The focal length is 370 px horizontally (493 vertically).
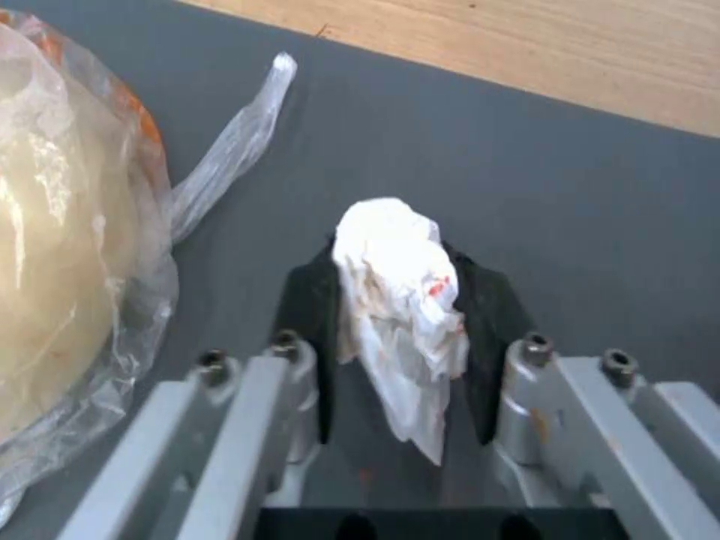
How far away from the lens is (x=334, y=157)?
0.14 m

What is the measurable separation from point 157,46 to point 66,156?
8.0 cm

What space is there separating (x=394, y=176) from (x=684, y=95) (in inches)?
6.59

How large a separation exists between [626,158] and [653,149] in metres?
0.02

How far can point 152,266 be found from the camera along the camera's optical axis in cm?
10.9

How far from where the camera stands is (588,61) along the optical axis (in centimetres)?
18.8

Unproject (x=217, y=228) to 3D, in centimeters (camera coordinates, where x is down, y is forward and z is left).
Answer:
(-1.1, 12.1, 4.7)

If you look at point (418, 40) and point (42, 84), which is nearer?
point (42, 84)

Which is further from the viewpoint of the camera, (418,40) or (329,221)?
(418,40)

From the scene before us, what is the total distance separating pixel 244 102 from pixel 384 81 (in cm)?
5.9

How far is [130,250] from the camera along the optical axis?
0.338 feet

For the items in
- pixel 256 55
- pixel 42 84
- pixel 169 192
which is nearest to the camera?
pixel 42 84

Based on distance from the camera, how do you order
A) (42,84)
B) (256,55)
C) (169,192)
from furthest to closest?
(256,55) → (169,192) → (42,84)

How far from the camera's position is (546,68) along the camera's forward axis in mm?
181

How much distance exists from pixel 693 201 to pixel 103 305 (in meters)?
0.23

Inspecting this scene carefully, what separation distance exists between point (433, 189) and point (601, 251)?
68mm

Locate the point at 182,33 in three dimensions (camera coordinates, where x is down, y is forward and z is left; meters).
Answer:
(-0.074, 0.151, 0.074)

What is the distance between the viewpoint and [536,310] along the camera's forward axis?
12.7 cm

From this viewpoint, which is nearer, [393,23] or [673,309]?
[673,309]

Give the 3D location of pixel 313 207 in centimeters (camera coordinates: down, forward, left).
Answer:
(-1.7, 12.9, 1.7)

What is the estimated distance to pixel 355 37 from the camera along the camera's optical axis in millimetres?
168

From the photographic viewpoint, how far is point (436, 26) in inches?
7.12

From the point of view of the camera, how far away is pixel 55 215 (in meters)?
0.08
